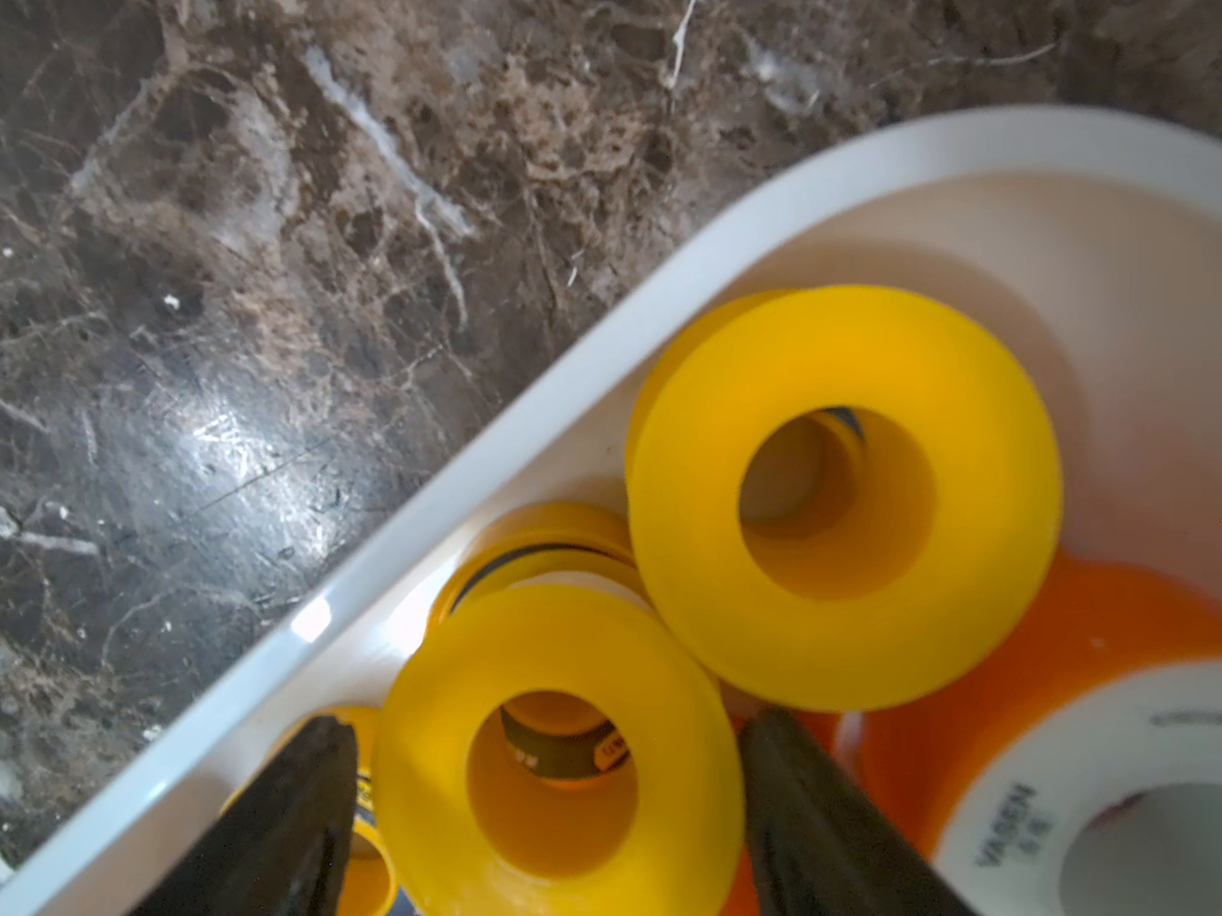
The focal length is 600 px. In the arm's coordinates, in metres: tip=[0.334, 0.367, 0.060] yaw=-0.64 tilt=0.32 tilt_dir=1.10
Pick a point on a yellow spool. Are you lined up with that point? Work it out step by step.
Yellow spool: at (688, 777)
Spot straight below the gripper: (561, 602)
Gap right in the picture ≈ 0.021 m
Gap up in the picture ≈ -0.002 m
Picture right, in the arm's axes = (cos(yaw), sin(yaw)) = (cos(-0.64), sin(-0.64)) = (0.802, -0.597)
Picture up, in the arm's axes = (-sin(yaw), cos(yaw)) = (0.597, 0.802)
Move = gap right · picture right + gap up · picture up = 0.021 · (0.802, -0.597) + (-0.002) · (0.597, 0.802) = (0.016, -0.014) m
Goal = tip + move = (0.334, 0.367) + (0.016, -0.014) = (0.350, 0.353) m
Length of the move = √(0.016² + (-0.014)²) = 0.021 m
Lined up (within 0.02 m)? 0.021 ≥ 0.02, so no
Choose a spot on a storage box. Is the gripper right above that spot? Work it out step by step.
Storage box: at (528, 413)
Spot straight below the gripper: (561, 602)
Gap right in the picture ≈ -0.002 m
Gap up in the picture ≈ 0.053 m
Picture right, in the arm's axes = (cos(yaw), sin(yaw)) = (cos(-0.64), sin(-0.64)) = (0.802, -0.597)
Picture up, in the arm's axes = (-sin(yaw), cos(yaw)) = (0.597, 0.802)
Move = gap right · picture right + gap up · picture up = -0.002 · (0.802, -0.597) + 0.053 · (0.597, 0.802) = (0.030, 0.044) m
Goal = tip + move = (0.334, 0.367) + (0.030, 0.044) = (0.364, 0.411) m
Length of the move = √(0.030² + 0.044²) = 0.053 m
Lined up (within 0.02 m)? 0.053 ≥ 0.02, so no
